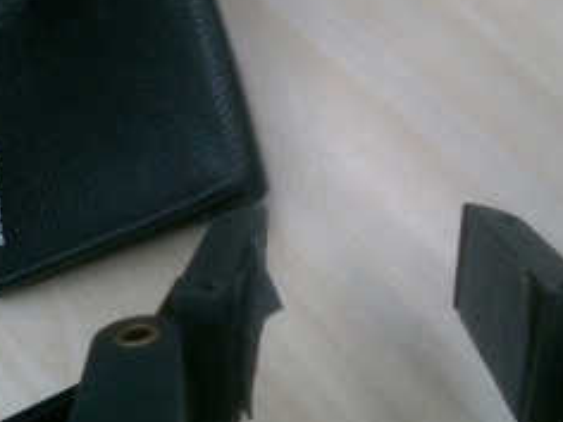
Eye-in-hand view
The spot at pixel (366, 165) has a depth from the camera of 162 millimeters.
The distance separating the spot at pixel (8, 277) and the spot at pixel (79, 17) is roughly 90 millimeters.
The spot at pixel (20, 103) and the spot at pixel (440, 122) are 141 millimeters apart.
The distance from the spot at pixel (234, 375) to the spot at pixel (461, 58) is 139 millimeters.
